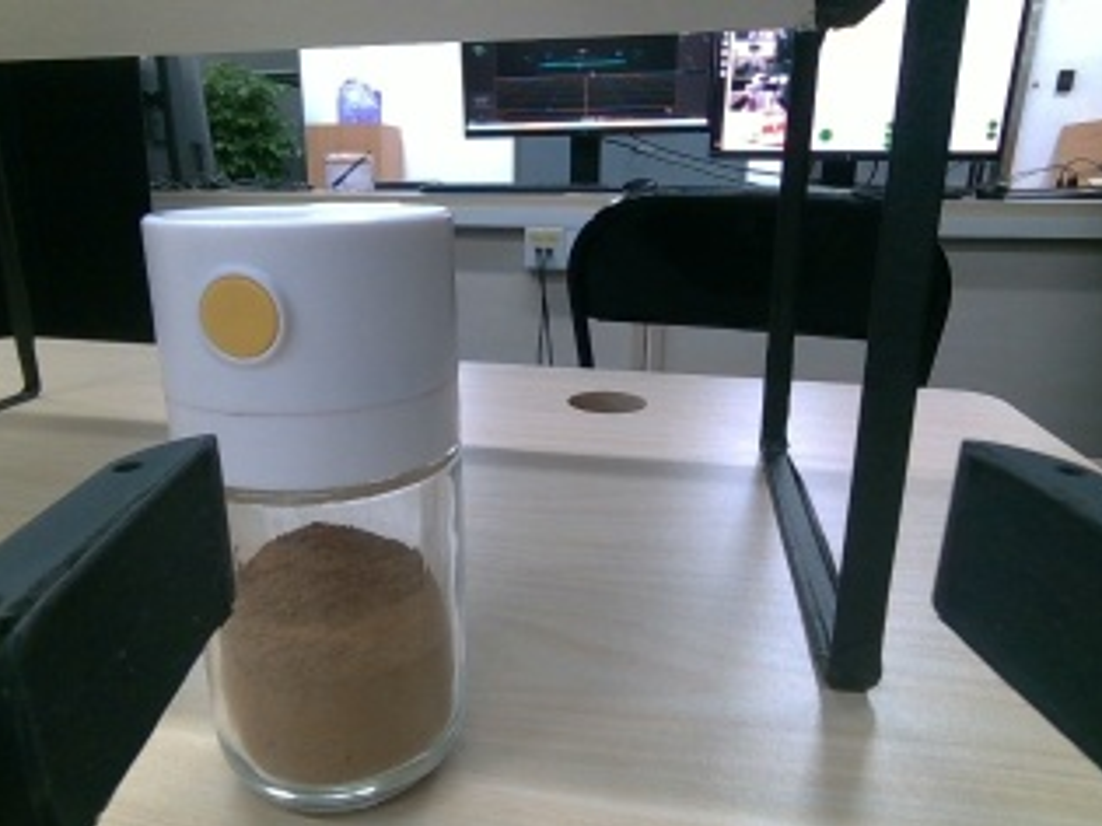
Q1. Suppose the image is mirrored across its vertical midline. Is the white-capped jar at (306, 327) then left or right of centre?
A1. right

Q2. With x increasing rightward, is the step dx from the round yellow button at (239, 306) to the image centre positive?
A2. yes

